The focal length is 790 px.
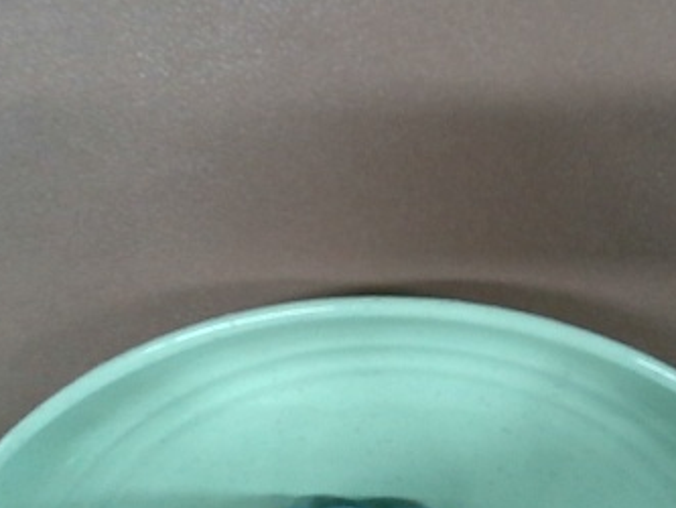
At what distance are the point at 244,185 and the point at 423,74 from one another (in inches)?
1.56

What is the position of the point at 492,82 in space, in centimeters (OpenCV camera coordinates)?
(2.8, -3.1, 14.5)

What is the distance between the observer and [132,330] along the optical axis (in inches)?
6.42

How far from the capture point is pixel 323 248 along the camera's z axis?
154mm

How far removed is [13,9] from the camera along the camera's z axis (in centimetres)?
15.4

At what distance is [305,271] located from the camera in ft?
0.51

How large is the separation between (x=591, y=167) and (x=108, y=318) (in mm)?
100

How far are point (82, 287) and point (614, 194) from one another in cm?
10.6

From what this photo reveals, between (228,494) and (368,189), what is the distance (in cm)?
6.9

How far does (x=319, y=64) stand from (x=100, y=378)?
0.223 ft

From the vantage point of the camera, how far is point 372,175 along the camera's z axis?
15.1 cm

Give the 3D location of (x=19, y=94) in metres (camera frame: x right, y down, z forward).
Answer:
(-0.060, -0.030, 0.156)

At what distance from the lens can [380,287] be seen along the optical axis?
6.09 inches

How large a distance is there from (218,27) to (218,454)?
8.3cm

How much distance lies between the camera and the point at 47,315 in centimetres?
16.5

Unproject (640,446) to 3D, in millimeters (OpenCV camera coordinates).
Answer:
(59, 37, 146)

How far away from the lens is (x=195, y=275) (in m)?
0.16

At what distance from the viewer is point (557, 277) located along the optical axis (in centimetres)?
14.9
